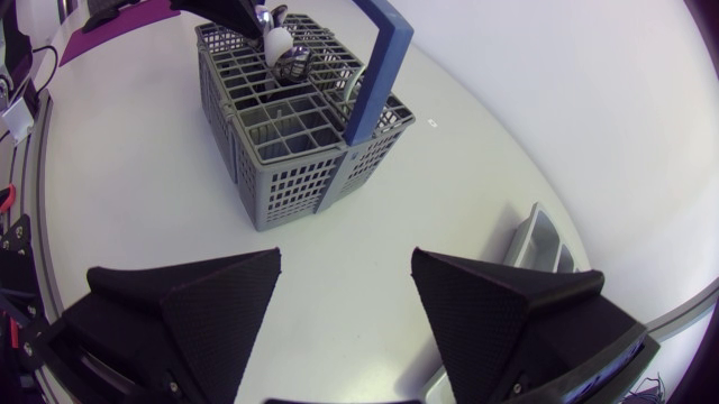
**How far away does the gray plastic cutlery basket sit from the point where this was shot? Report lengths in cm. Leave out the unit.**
16

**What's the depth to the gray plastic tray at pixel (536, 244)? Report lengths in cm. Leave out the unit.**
36

